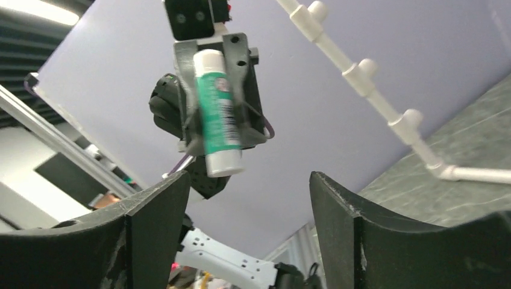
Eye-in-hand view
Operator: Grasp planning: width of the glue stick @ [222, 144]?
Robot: 18 mm
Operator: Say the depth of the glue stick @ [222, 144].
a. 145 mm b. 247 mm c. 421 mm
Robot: a
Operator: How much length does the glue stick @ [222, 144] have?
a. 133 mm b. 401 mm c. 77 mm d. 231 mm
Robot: c
